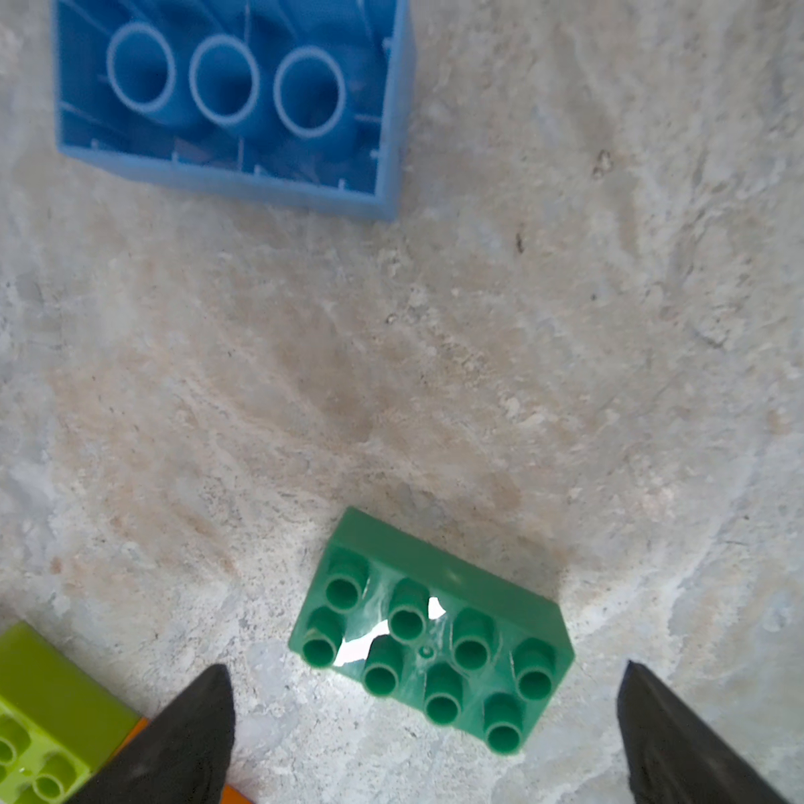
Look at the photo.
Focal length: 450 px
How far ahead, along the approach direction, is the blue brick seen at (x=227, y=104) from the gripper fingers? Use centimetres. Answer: around 4.3 cm
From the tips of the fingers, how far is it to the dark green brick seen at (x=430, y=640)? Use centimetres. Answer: around 1.4 cm
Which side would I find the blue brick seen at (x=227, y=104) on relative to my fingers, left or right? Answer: left
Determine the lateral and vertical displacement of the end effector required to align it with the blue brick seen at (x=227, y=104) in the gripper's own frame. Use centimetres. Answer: 3.9 cm to the left, 10.1 cm up
